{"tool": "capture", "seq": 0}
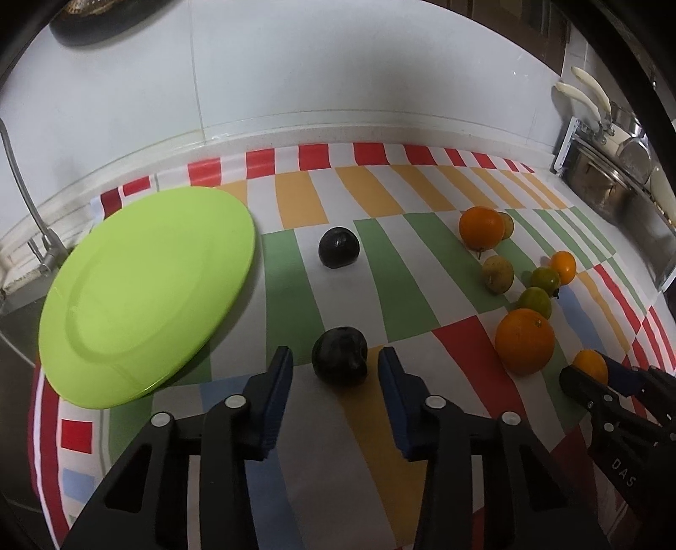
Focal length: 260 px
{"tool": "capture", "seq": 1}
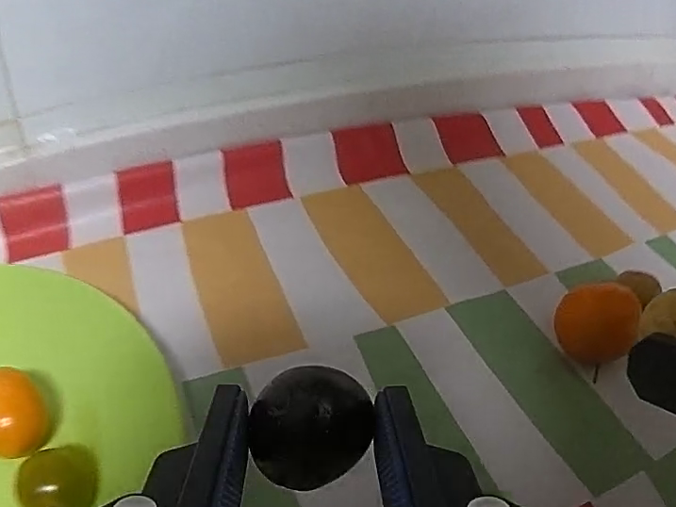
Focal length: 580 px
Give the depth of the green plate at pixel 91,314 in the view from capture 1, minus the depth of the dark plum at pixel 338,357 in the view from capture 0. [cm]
12.7 cm

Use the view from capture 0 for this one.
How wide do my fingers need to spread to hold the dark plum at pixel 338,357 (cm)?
approx. 2.7 cm

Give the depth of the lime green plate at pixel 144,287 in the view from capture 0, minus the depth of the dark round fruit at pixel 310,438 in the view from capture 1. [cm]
4.7 cm

